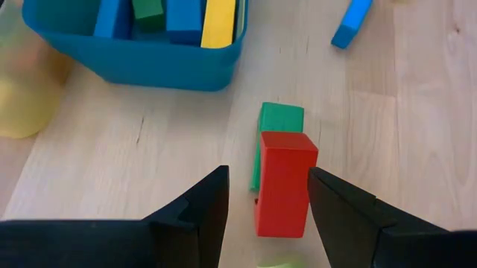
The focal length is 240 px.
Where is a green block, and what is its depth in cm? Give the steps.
Pixel: (150, 14)
Opposite edges: (135, 16), (165, 16)
Size in pixels = 165 - 135 = 30 px
True size ≈ 2.4 cm
Depth = focal length · true size / size in pixels = 240 · 2.4 / 30 = 19.2 cm
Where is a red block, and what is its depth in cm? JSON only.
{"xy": [288, 149], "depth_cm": 13.0}
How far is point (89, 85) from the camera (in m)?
0.195
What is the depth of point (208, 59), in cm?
14.6
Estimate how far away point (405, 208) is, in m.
0.183
